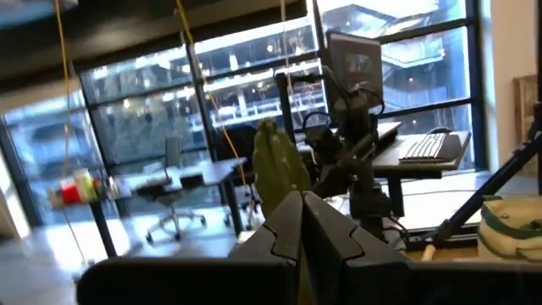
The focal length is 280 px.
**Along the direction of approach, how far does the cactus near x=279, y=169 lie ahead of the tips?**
0.194 meters

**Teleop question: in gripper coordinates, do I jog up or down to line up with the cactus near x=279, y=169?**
down

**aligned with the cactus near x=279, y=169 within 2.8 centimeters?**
nope

